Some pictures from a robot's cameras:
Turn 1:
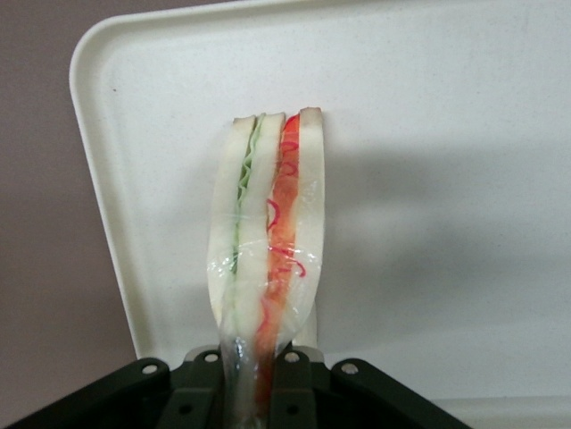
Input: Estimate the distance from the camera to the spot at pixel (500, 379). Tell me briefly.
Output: The camera is 8.9 inches from the spot at pixel (500, 379).
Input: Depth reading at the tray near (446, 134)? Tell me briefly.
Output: The depth is 7.3 inches.
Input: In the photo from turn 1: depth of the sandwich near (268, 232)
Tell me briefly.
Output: About 5.6 inches.
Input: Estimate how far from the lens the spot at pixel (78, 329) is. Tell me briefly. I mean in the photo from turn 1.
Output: Roughly 9.3 inches from the viewpoint.
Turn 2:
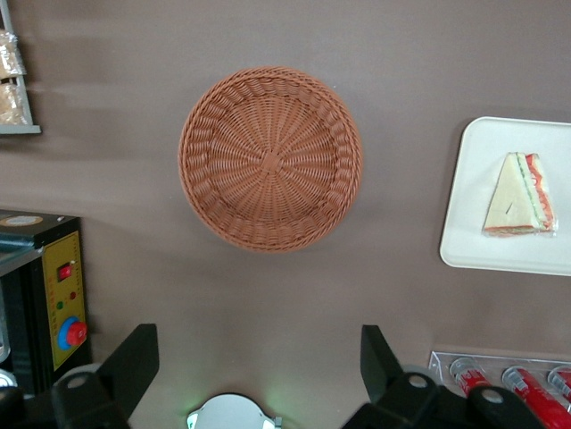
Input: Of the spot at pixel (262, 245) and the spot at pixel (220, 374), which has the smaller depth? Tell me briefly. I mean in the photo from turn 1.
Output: I'd say the spot at pixel (220, 374).
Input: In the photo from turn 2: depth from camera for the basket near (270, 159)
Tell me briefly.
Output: It's roughly 23.3 inches from the lens.
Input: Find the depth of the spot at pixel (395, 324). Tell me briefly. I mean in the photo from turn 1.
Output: Its depth is about 8.6 inches.
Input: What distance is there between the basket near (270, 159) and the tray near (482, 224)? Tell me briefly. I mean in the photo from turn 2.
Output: Roughly 15.6 inches in a straight line.
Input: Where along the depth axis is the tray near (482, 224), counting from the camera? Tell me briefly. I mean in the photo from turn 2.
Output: That's 24.4 inches.
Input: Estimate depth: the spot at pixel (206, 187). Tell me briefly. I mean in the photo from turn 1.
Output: About 7.9 inches from the camera.
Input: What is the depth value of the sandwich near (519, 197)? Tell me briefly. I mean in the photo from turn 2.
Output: 23.3 inches or so.
